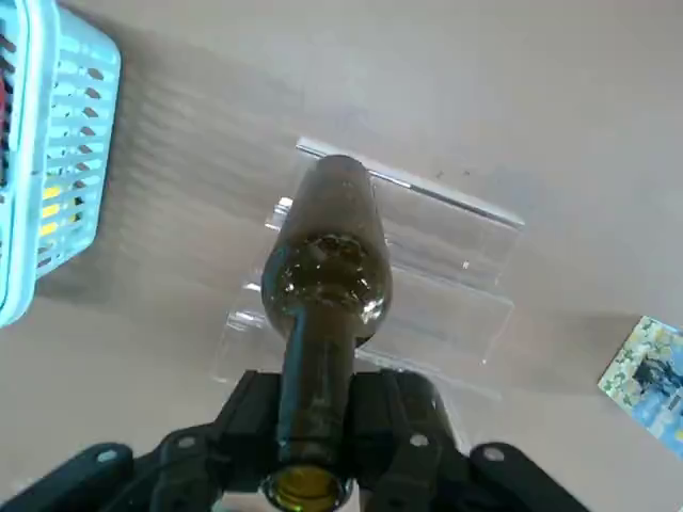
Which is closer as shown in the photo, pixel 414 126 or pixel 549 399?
pixel 414 126

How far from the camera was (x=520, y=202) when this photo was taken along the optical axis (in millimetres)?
511

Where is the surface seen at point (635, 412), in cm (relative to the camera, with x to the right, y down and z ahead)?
(37.4, 19.6, 52.6)

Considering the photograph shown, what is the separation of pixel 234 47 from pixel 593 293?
1.788ft

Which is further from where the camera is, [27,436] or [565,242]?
[27,436]

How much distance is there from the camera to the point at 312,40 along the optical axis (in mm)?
454

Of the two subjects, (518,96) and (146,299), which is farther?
(146,299)

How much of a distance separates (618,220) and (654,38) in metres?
0.206

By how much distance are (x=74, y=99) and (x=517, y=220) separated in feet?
1.637

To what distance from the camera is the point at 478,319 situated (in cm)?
55.9

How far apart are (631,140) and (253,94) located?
0.451 metres

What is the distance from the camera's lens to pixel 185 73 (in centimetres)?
46.3

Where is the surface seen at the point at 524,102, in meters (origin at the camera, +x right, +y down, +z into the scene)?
(0.209, -0.183, 0.476)

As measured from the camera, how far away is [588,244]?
0.529 meters

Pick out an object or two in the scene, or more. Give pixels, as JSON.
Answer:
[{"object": "clear stand", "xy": [447, 251]}]

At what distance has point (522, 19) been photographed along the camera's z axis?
45.0 centimetres

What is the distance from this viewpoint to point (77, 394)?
58.6 cm

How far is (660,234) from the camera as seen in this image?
0.526 m
